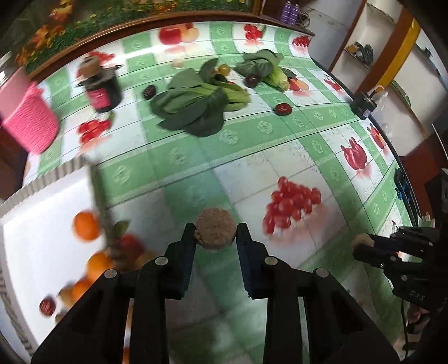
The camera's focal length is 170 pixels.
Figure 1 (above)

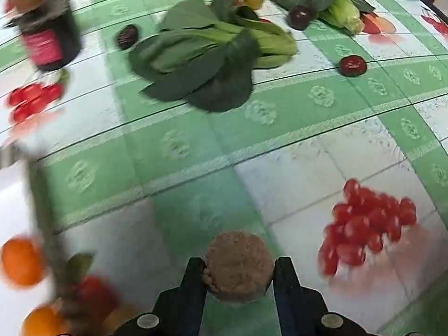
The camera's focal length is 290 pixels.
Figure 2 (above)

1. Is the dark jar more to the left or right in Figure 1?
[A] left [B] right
[A]
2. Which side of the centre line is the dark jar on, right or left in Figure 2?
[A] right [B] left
[B]
